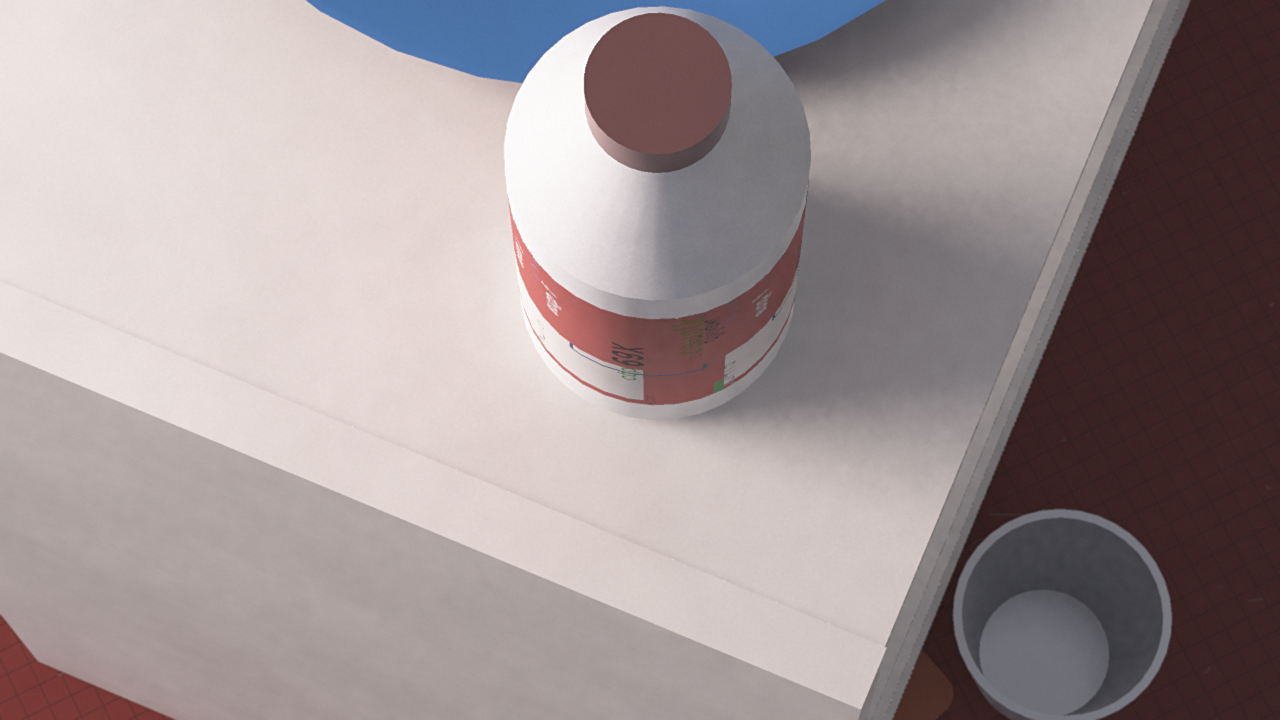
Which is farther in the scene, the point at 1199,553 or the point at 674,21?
the point at 1199,553

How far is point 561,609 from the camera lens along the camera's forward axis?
102.2 centimetres

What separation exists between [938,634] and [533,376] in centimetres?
60.2

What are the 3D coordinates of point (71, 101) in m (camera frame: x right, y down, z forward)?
(-0.136, -0.062, 1.022)

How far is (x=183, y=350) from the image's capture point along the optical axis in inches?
39.64

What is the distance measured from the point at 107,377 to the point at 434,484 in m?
0.082

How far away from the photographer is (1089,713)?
1497mm

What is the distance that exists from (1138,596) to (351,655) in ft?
1.293

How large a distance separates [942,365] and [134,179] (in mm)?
197

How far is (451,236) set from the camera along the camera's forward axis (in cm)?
101.3

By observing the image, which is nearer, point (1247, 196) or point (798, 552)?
point (798, 552)

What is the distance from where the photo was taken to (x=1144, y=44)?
4.016 ft

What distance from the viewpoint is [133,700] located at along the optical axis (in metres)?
1.575

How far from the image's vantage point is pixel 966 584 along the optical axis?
1509mm

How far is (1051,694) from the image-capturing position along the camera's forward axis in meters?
1.574

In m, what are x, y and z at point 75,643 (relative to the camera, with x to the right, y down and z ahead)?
(-0.196, 0.099, 1.484)

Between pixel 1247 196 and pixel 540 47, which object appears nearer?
pixel 540 47

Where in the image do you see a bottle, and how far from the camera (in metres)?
(657, 209), 0.880 metres
